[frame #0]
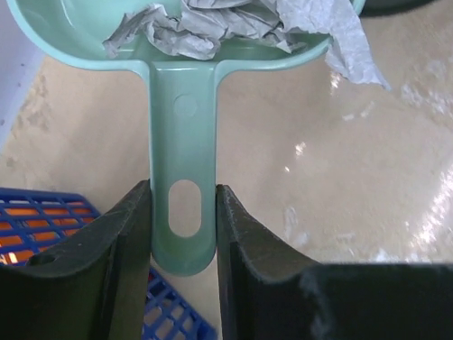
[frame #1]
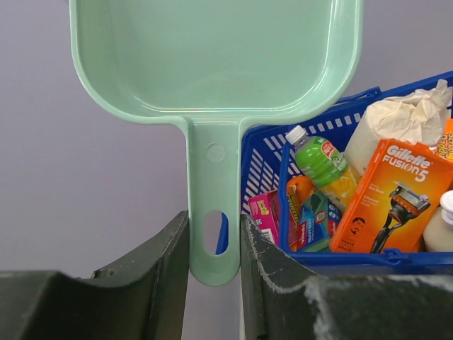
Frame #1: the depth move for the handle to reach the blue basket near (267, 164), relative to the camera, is farther
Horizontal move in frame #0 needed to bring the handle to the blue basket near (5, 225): left.
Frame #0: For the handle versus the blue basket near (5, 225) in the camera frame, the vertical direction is up.
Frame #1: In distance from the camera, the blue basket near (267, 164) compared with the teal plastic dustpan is farther.
